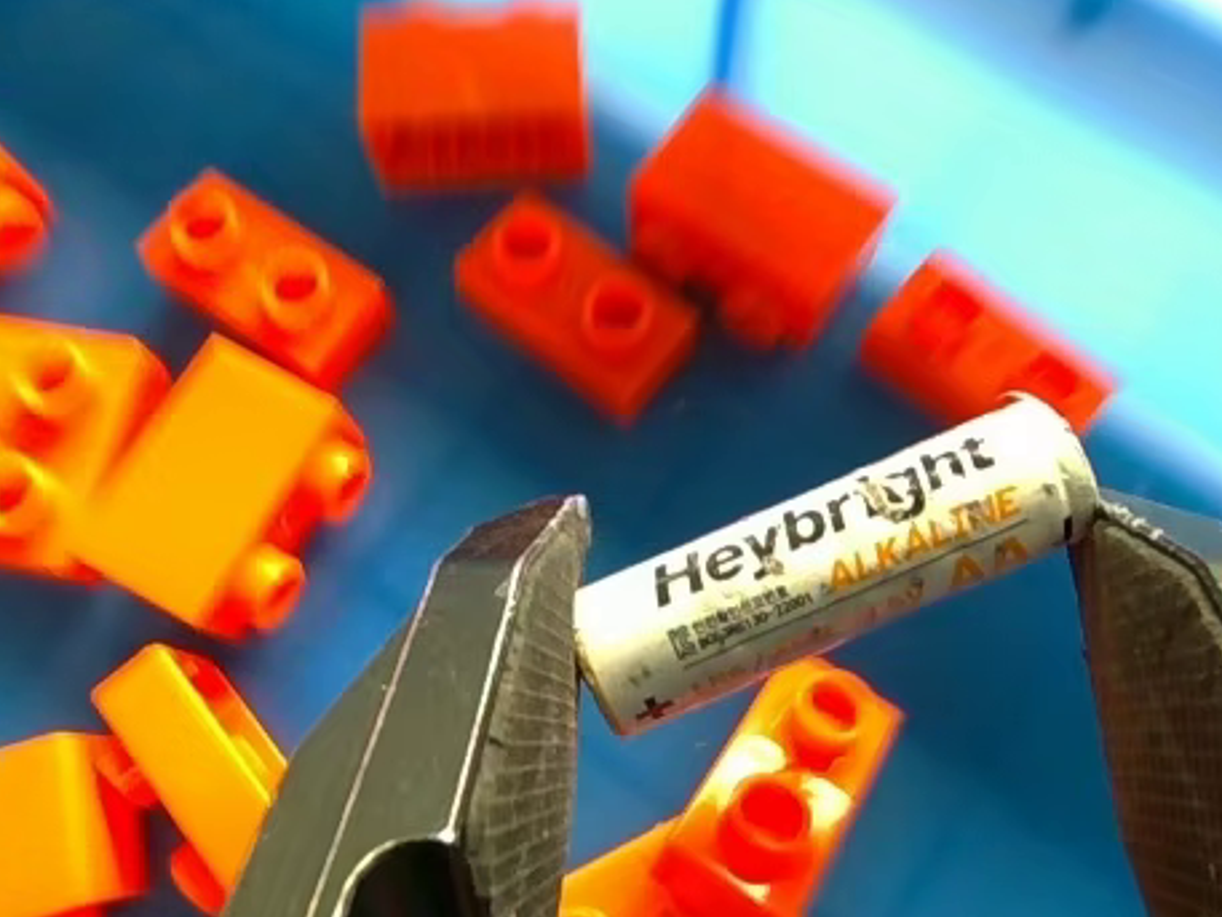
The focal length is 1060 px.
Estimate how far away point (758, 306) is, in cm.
14.8
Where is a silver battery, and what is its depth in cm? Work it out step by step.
Pixel: (835, 565)
Edges: (585, 671), (1081, 452)
Apparent size = sqrt((1081 - 585)**2 + (671 - 452)**2) = 542 px
Real size ~ 4.9 cm
Distance = focal length * real size / apparent size = 1060 * 4.9 / 542 = 9.6 cm
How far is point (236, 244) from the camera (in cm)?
14.5
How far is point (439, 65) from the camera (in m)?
0.147
